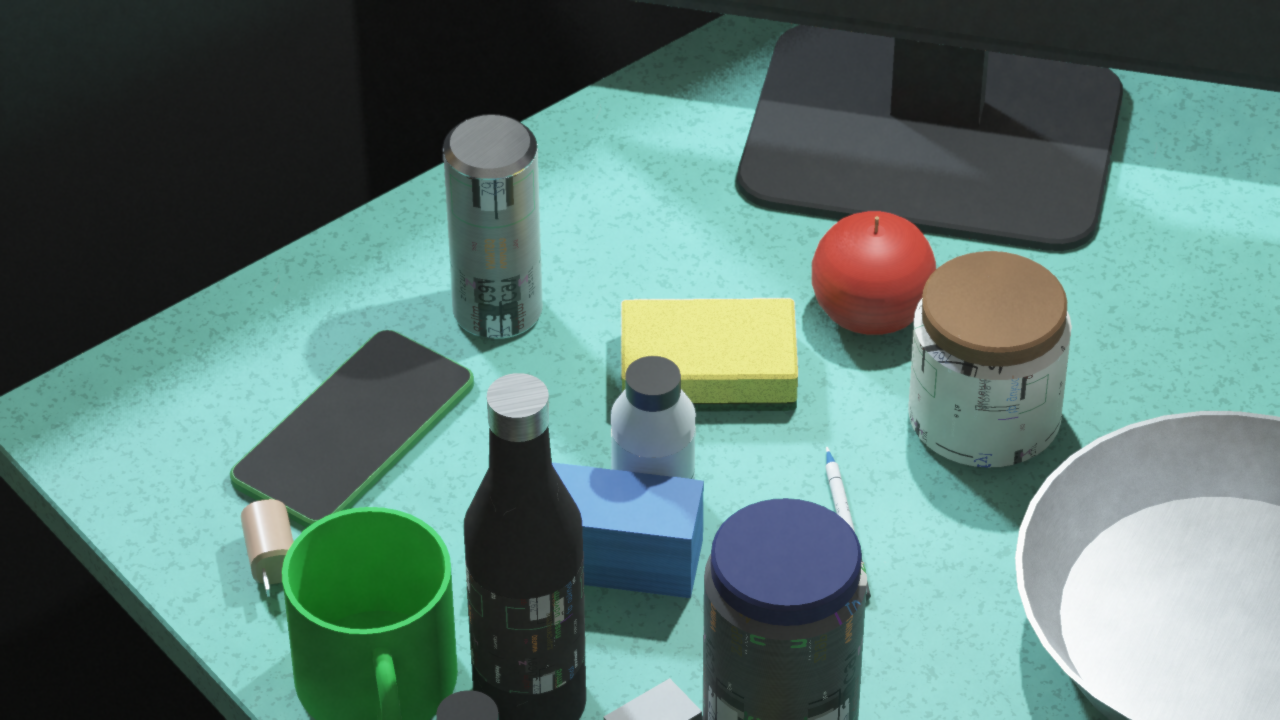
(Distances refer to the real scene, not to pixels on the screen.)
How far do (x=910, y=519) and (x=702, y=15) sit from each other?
61.9cm

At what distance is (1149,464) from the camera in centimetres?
199.4

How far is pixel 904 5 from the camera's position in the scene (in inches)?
84.48

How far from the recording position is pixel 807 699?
1.80 m

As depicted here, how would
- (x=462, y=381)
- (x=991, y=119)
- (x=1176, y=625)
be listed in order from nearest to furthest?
(x=1176, y=625) → (x=462, y=381) → (x=991, y=119)

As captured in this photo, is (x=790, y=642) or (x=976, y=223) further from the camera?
(x=976, y=223)

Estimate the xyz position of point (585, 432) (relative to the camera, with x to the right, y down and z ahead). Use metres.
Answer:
(-0.031, 0.041, 2.048)

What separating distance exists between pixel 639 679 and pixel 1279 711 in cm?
33.8

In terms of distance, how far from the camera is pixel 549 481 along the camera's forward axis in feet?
5.84

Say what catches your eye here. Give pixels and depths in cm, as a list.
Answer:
- jar (783, 615): 175.6 cm
- can (493, 226): 203.2 cm

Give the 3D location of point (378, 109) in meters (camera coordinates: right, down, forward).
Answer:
(-0.170, -0.163, 2.347)

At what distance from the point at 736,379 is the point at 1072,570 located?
22.1 centimetres

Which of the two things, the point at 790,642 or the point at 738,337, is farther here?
the point at 738,337

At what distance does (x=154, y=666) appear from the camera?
8.307 feet

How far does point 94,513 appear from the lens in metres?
2.01

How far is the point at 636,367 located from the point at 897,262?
0.644 ft

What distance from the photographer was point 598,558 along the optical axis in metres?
1.95

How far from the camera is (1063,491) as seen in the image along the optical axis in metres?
1.97
